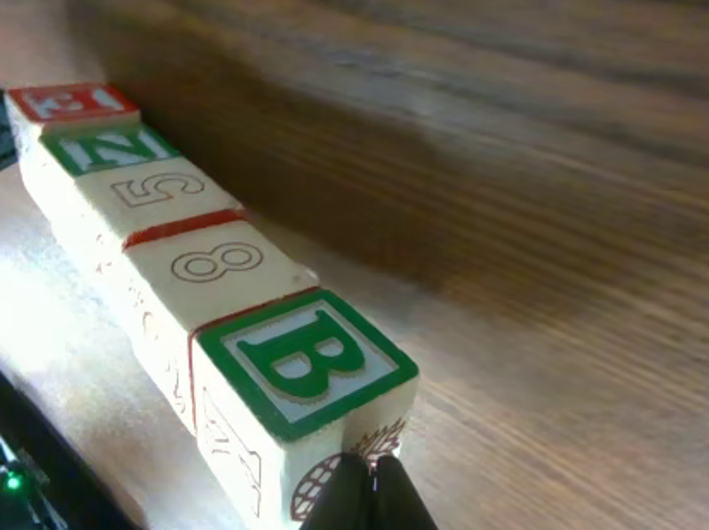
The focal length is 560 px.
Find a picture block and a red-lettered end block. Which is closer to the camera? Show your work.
Picture block: pixel (304, 376), depth ≈ 9.4 cm
Red-lettered end block: pixel (71, 102), depth ≈ 16.3 cm
Compare the depths: 9.4 < 16.3
Closer: picture block
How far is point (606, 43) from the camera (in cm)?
8.0
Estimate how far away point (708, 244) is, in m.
0.080
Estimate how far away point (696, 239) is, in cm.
8.1
